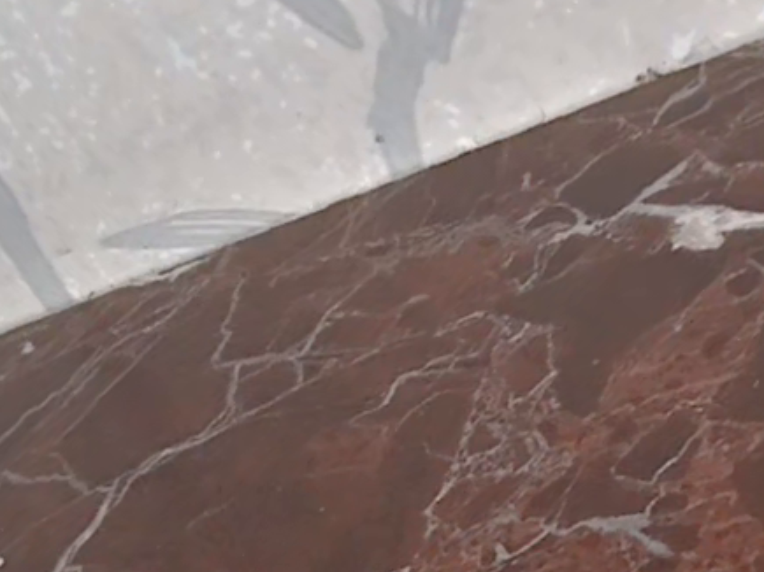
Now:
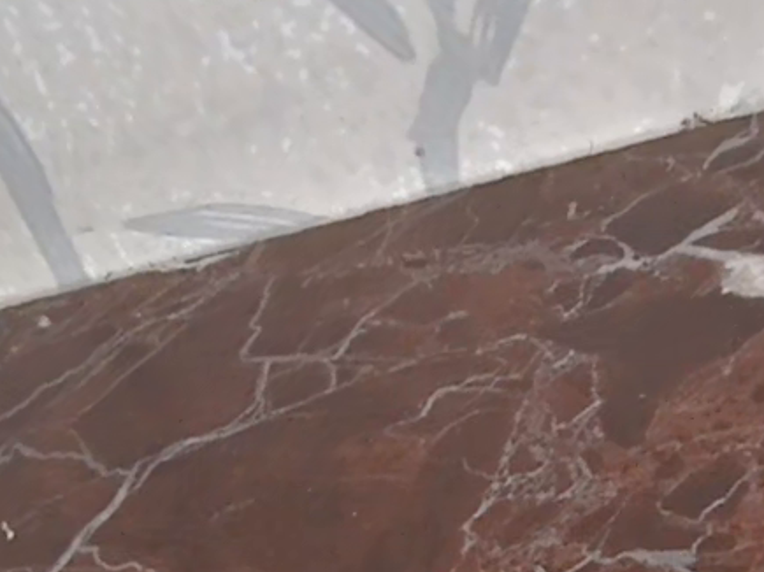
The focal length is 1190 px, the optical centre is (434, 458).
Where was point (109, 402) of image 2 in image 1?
[90, 421]
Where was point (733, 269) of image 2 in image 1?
[683, 223]
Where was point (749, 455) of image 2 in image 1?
[700, 411]
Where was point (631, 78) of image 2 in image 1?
[581, 40]
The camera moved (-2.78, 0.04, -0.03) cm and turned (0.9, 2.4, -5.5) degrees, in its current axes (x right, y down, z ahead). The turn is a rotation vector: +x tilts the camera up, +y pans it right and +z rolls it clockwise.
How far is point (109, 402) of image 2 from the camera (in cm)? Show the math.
Same point in image 1: (90, 421)
Lens distortion: small
With the camera's turn undone = (90, 421) rotated by (-0.9, -2.4, 5.5) degrees = (40, 404)
Parallax in x = 40 − 109 = -69 px
Pixels from centre = 40 − 434 = -394 px
Depth = (focal length × move right − pixels from centre × move ahead) / parallax = (1190 × (-2.78) − (-394) × (-0.03)) / (-69) = (-3308.2 − 11.82) / (-69) = -3320.02 / (-69) = 48.1 cm
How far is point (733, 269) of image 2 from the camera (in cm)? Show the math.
Same point in image 1: (683, 223)
Lens distortion: small, but non-square pixels can throw off triangulation
Depth by eye ≈ 39.9 cm
